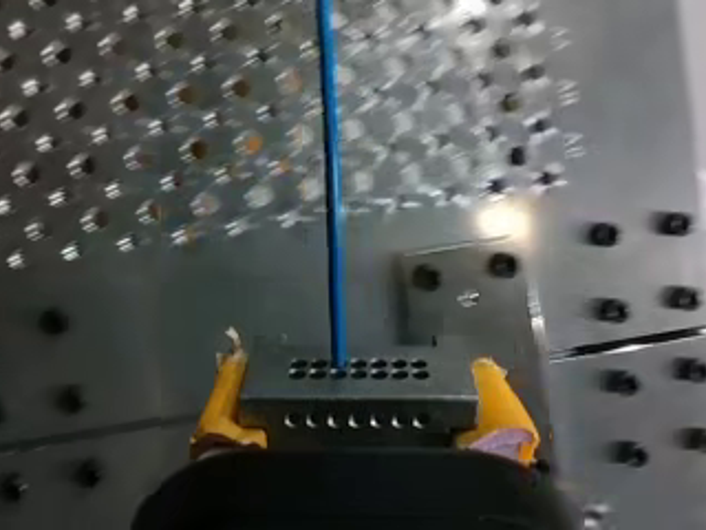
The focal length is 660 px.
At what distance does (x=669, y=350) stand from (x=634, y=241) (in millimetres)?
46

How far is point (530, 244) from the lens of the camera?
0.260m

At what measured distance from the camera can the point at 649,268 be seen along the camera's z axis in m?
0.265

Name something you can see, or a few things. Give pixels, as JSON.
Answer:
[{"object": "dark connector", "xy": [354, 409]}]

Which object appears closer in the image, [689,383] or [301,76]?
[301,76]

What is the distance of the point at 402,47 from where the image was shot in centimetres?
24.9

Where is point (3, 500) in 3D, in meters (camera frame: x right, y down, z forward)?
(-0.133, 0.089, 0.250)

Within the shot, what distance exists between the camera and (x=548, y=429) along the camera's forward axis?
0.855 ft

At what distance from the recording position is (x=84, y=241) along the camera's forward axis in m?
0.244

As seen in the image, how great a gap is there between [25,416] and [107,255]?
6.8 cm

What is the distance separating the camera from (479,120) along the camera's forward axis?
0.254 metres

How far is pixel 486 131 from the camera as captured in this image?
0.254 meters

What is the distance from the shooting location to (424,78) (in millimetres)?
251

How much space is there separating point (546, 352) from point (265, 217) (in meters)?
0.121

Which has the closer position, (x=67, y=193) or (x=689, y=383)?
(x=67, y=193)

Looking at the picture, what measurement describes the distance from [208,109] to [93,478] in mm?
146

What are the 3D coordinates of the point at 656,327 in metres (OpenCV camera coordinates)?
(0.121, 0.025, 0.267)
